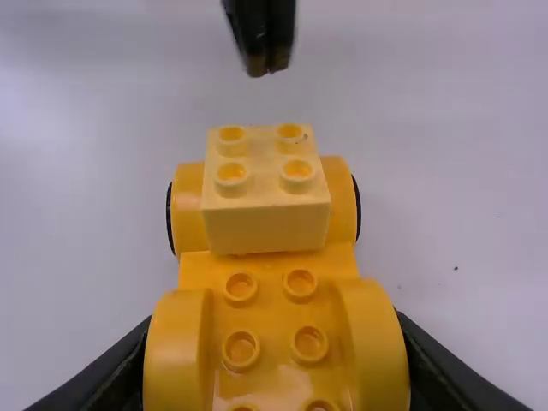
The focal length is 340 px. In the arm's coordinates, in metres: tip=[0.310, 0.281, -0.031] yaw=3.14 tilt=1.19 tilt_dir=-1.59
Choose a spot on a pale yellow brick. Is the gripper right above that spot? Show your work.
Pale yellow brick: at (266, 206)
Where the gripper would land: (277, 332)
Gap right in the picture ≈ -0.003 m
Gap up in the picture ≈ 0.019 m
Picture right, in the arm's axes = (cos(yaw), sin(yaw)) = (cos(3.14), sin(3.14)) = (-1.000, 0.002)
Picture up, in the arm's axes = (-sin(yaw), cos(yaw)) = (-0.002, -1.000)
Move = gap right × picture right + gap up × picture up = -0.003 × (-1.000, 0.002) + 0.019 × (-0.002, -1.000) = (0.003, -0.019) m
Goal = tip + move = (0.310, 0.281) + (0.003, -0.019) = (0.313, 0.262) m
Length of the move = √(0.003² + (-0.019)²) = 0.019 m
Lined up (within 0.02 m)? 0.019 < 0.02, so yes
